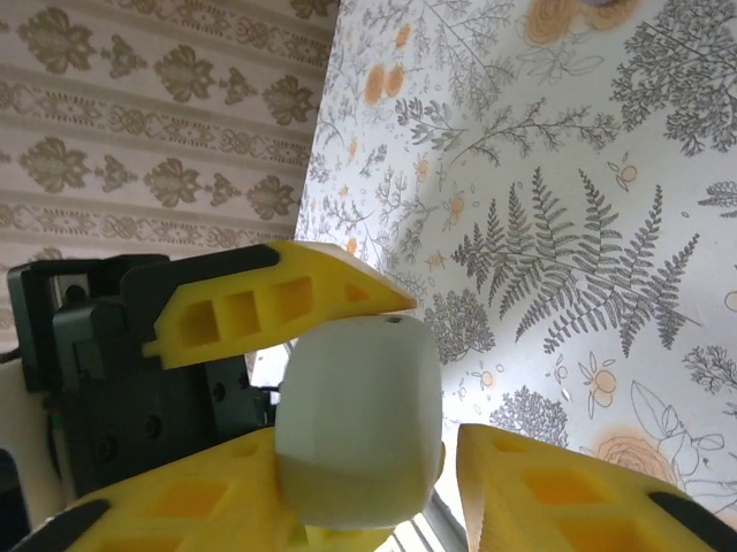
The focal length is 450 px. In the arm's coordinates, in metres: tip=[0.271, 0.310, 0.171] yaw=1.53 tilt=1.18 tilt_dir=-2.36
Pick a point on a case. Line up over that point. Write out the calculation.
Case: pixel (358, 420)
Going straight down, the gripper lands: right of the picture
Offset right in the picture ~ 0.013 m (as if seen from straight overhead; perspective puts the point's pixel left of the landing spot)
Offset up in the picture ~ 0.007 m
Picture right, in the arm's axes = (cos(yaw), sin(yaw)) = (cos(1.53), sin(1.53)) = (0.041, 0.999)
Picture up, in the arm's axes = (-sin(yaw), cos(yaw)) = (-0.999, 0.041)
Move = offset right * picture right + offset up * picture up = 0.013 * (0.041, 0.999) + 0.007 * (-0.999, 0.041) = (-0.006, 0.013) m
New position = tip + move = (0.271, 0.310) + (-0.006, 0.013) = (0.265, 0.323) m
Length of the move = sqrt((-0.006)**2 + 0.013**2) = 0.014 m
Already lined up (within 0.02 m)? 0.014 < 0.02, so yes
